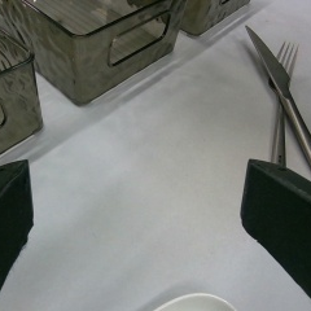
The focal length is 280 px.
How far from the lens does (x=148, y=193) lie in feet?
0.750

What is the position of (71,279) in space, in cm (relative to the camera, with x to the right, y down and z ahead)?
(-5.5, 8.2, 18.0)

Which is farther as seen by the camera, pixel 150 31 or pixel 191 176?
pixel 150 31

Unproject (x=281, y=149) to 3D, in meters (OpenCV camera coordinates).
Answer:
(0.116, -0.005, 0.280)

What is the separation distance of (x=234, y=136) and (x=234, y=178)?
48mm

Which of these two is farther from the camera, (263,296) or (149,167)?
(149,167)

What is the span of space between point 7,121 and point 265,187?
0.186m

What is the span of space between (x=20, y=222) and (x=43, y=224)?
125 millimetres

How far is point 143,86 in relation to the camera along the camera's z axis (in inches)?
11.81

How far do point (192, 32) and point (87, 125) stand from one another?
7.82 inches

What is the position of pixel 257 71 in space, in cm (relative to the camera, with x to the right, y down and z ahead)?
(11.7, -9.8, 34.8)

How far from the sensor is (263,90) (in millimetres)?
331

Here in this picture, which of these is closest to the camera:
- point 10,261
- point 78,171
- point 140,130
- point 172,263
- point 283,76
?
point 10,261

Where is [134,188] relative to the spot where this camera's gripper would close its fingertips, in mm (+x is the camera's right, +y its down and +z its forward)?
(-11, 19, 115)

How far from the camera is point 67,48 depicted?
219 millimetres

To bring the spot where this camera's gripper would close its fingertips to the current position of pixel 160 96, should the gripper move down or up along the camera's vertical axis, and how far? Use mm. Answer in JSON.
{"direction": "up", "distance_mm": 69}

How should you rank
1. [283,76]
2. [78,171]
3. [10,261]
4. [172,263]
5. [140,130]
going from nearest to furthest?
[10,261], [172,263], [78,171], [140,130], [283,76]

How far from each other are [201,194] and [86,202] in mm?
94

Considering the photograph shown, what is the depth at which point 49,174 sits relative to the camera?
0.721 feet

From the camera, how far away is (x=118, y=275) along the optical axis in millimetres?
188

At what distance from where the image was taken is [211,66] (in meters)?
0.340

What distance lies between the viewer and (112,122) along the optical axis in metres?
0.264

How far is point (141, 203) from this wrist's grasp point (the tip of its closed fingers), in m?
0.113

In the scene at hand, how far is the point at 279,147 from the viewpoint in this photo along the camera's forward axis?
0.281 meters

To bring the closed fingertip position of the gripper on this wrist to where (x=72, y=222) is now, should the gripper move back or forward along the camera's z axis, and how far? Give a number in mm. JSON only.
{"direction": "forward", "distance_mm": 89}

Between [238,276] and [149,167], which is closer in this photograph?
[238,276]

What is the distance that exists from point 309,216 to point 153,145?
0.187 meters
